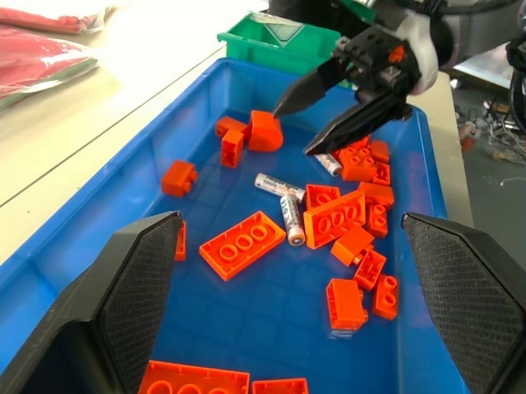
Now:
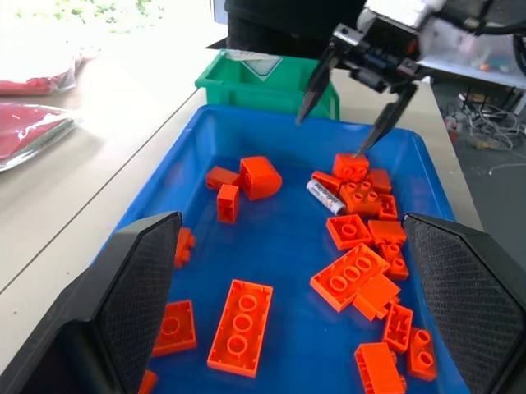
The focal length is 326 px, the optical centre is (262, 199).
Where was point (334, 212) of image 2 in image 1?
[331, 172]
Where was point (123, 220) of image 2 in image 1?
[134, 140]
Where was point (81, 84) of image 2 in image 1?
[108, 29]
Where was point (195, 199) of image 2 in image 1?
[202, 142]
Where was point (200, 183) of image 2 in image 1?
[210, 129]
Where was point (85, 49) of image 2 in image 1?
out of view
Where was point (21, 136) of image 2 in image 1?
[48, 65]
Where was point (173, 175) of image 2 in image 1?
[185, 113]
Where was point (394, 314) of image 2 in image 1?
[369, 258]
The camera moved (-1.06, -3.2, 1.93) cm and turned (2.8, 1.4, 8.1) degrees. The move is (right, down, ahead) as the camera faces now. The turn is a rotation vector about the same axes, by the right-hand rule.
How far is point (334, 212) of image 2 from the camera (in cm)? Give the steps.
In image 1: (331, 172)
Lens distortion: small
With the camera's turn undone = (331, 172) rotated by (-2.8, -1.4, -8.1) degrees = (319, 179)
Parallax in y = 179 - 212 = -33 px
Pixels from centre = 179 - 199 = -20 px
Depth = (focal length * move down - pixels from centre * move ahead) / parallax = (326 * (-3.2) - (-20) * 1.93) / (-33) = (-1043.2 - (-38.6)) / (-33) = -1004.6 / (-33) = 30.4 cm
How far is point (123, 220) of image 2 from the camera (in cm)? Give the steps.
In image 1: (134, 140)
Lens distortion: small
With the camera's turn undone = (134, 140) rotated by (-2.8, -1.4, -8.1) degrees = (120, 175)
Parallax in y = 175 - 220 = -45 px
Pixels from centre = 175 - 199 = -24 px
Depth = (focal length * move down - pixels from centre * move ahead) / parallax = (326 * (-3.2) - (-24) * 1.93) / (-45) = (-1043.2 - (-46.32)) / (-45) = -996.88 / (-45) = 22.2 cm
